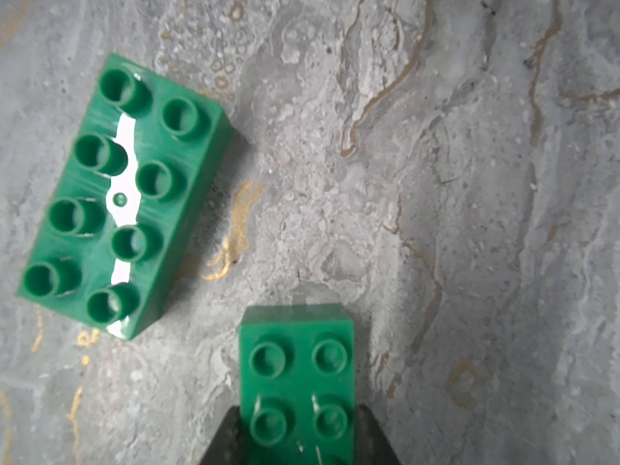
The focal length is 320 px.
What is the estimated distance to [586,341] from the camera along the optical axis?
11.6cm

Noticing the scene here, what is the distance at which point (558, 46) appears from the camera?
0.112 metres

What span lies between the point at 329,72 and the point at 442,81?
0.123 ft

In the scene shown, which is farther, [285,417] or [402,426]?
[402,426]

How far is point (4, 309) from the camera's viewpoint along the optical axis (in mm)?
97

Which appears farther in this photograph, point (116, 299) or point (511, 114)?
point (511, 114)

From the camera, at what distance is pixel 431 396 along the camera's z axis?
0.110 meters

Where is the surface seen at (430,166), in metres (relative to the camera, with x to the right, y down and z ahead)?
(0.040, -0.020, 0.108)

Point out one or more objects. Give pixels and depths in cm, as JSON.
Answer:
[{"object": "green brick", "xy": [296, 359], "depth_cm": 8.5}]

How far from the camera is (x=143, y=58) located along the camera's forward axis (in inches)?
3.90

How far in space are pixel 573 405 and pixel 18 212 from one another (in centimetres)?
19.7

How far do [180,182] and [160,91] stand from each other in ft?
0.072

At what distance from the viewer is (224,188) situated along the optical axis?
3.98 inches

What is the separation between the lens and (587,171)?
114mm

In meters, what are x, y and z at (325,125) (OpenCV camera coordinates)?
(0.005, -0.032, 0.104)

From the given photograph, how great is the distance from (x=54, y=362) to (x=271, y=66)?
11.0cm

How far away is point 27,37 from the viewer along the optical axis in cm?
9.7
